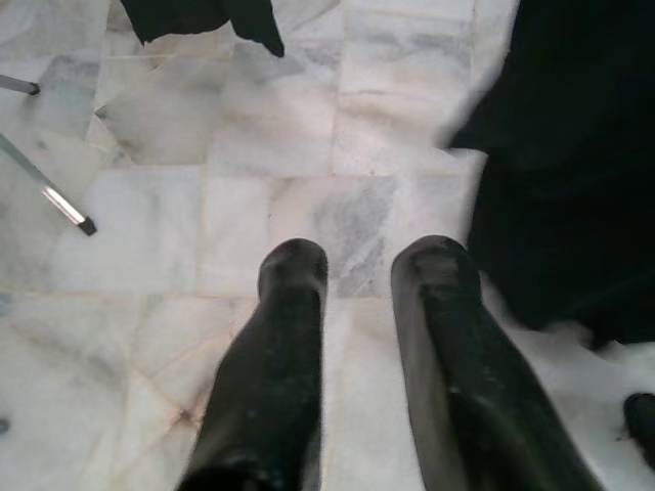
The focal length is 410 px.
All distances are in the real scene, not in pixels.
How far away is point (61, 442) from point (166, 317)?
0.287 metres

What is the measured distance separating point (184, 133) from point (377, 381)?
648 mm

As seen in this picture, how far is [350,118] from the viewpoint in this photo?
0.850 meters

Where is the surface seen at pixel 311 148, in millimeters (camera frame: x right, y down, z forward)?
(-40, -203, 839)

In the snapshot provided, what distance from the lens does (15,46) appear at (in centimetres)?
104.6

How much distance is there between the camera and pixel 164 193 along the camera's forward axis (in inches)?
33.41

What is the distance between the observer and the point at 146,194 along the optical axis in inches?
33.57

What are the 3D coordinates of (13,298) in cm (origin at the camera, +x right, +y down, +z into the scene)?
(-64.7, 10.1, 82.4)

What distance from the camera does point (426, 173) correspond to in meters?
0.789

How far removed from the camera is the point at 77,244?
2.751ft

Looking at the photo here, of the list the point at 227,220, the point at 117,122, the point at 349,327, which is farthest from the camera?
the point at 117,122

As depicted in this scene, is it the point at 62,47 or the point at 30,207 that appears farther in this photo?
the point at 62,47

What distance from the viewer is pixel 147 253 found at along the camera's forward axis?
2.666ft

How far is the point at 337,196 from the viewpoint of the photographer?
0.799 m

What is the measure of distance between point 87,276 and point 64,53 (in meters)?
0.607

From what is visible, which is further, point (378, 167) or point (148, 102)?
point (148, 102)

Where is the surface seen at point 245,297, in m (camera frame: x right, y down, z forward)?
(-0.160, 0.091, 0.762)

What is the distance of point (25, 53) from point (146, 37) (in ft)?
1.418

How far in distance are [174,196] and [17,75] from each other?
1.933 feet

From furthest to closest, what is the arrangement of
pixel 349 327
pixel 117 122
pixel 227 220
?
1. pixel 117 122
2. pixel 227 220
3. pixel 349 327

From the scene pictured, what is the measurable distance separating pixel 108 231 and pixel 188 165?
0.213m

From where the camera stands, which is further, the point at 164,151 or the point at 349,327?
the point at 164,151

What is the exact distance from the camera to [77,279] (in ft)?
2.678
